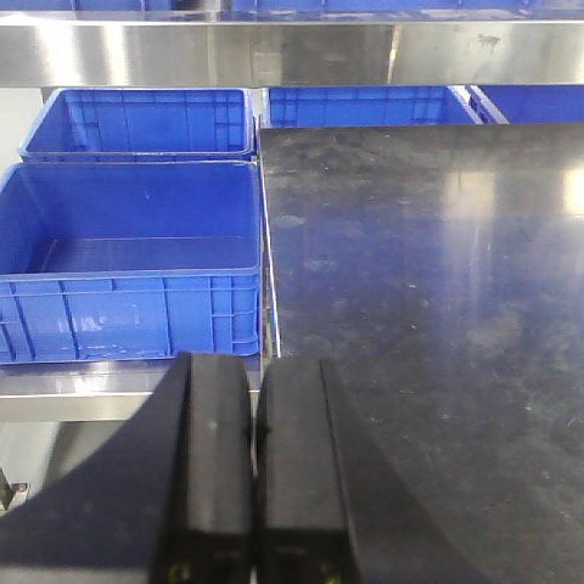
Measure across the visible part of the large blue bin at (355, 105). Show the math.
Real size ~ 36.6 cm
Edge pixels: (268, 107), (465, 104)
Apparent size = sqrt((465 - 268)**2 + (107 - 104)**2) = 197 px
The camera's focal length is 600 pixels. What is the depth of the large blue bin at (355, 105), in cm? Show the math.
Depth = focal length * real size / apparent size = 600 * 36.6 / 197 = 111.5 cm
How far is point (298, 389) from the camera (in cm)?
10.5
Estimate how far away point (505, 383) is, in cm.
34.1
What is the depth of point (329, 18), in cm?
54.1
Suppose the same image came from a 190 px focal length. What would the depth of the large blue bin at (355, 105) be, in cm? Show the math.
Depth = focal length * real size / apparent size = 190 * 36.6 / 197 = 35.3 cm
